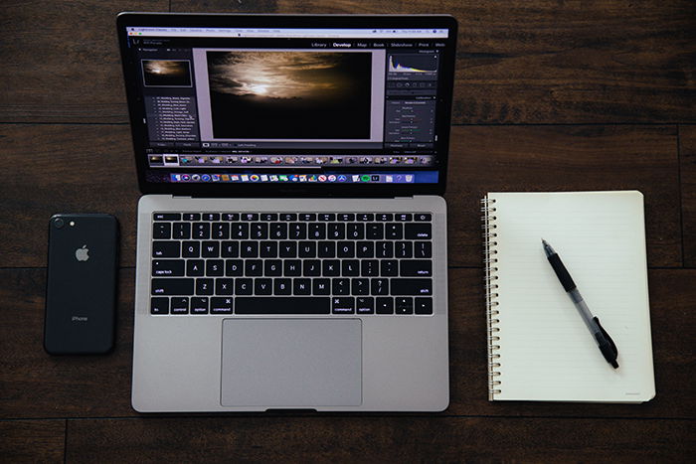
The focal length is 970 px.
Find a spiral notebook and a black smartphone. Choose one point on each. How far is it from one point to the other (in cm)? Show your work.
Spiral notebook: pixel (548, 312), depth ≈ 94.4 cm
Black smartphone: pixel (81, 284), depth ≈ 95.2 cm
Difference in the image plane ≈ 45.6 cm
Depth difference = 95.2 − 94.4 = 0.8 cm
Distance = √(difference in the image plane² + depth difference²) = √(45.6² + 0.8²) = 45.6 cm
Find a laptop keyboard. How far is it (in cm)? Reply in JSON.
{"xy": [291, 262], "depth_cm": 93.9}
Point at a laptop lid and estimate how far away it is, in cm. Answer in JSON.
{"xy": [290, 102], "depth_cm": 90.8}
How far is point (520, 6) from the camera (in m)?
1.000
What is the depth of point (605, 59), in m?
0.995
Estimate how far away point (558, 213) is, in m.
0.961
